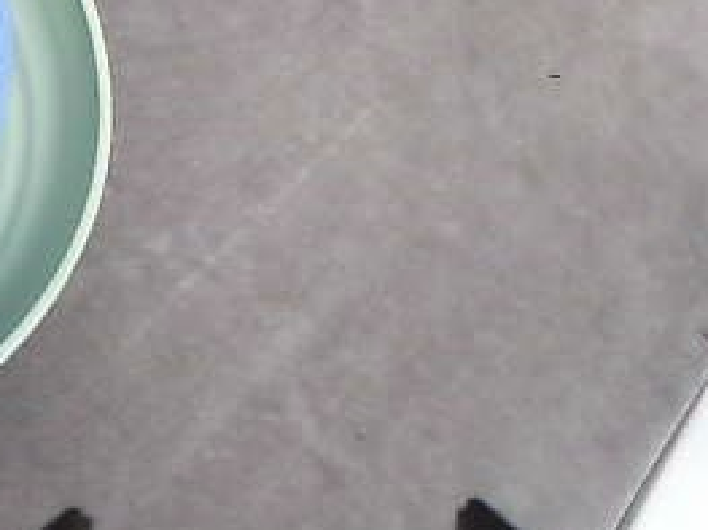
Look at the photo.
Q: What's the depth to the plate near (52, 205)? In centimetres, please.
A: 28
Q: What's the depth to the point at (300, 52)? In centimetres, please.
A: 38
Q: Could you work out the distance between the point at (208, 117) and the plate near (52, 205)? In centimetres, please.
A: 8
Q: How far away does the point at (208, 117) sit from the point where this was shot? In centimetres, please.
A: 35
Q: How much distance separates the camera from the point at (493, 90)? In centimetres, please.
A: 42
